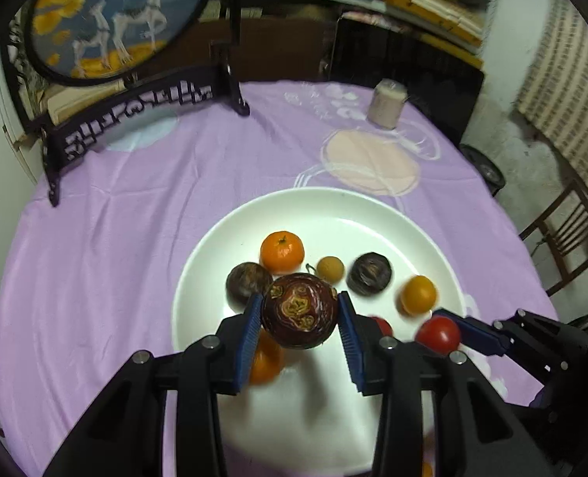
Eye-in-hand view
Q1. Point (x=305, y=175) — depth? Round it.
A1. Point (x=305, y=175) sits about 30 cm away.

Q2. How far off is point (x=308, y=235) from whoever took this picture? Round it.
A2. Looks like 24 cm.

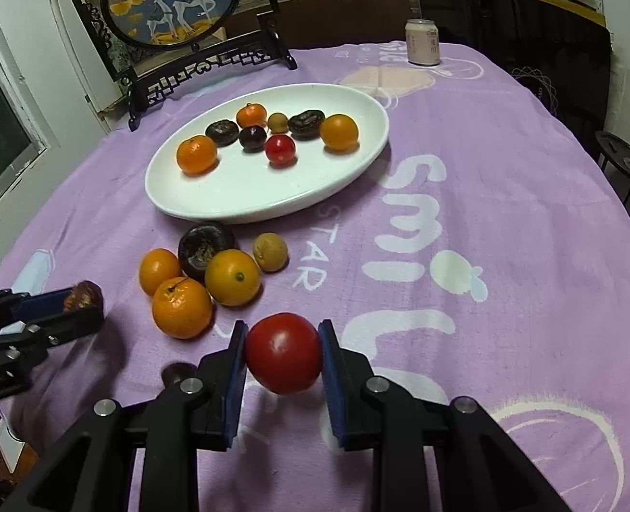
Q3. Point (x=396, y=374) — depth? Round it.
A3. Point (x=396, y=374) sits about 14 cm away.

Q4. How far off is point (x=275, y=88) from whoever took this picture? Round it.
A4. Looks like 35 cm.

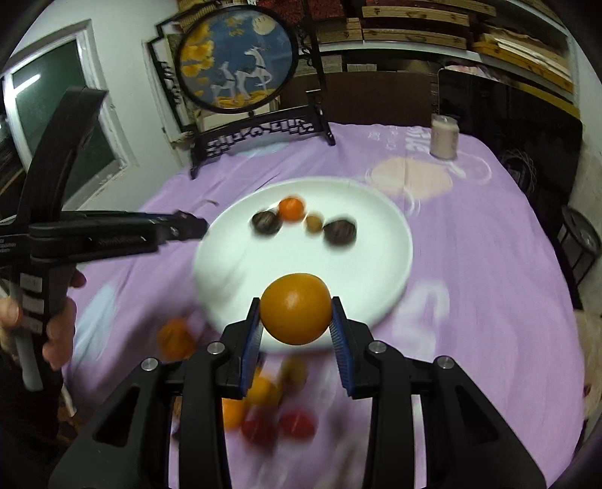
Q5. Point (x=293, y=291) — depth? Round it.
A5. Point (x=293, y=291) sits about 11 cm away.

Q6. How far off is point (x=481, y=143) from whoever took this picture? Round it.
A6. Looks like 43 cm.

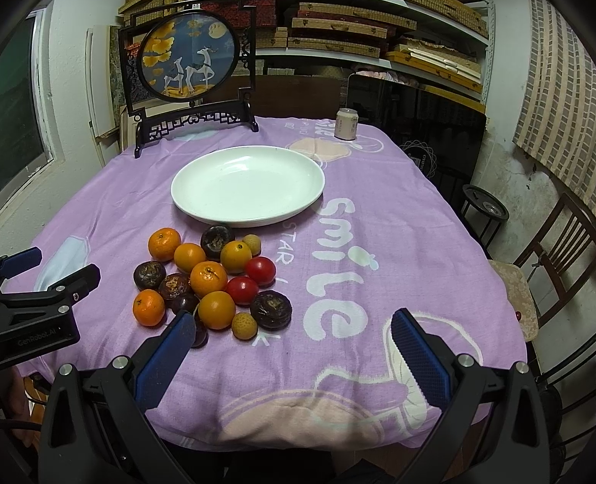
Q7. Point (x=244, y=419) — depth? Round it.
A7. Point (x=244, y=419) sits about 15 cm away.

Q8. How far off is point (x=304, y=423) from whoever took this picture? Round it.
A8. Looks like 15 cm.

